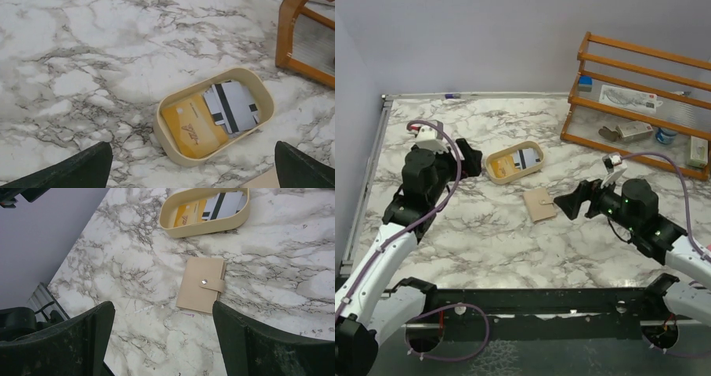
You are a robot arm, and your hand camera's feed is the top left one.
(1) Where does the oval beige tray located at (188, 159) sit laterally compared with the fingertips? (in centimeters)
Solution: left 1.4
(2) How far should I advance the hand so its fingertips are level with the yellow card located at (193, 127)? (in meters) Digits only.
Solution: 0.162
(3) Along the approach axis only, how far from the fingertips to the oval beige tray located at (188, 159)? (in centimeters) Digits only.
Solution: 9.5
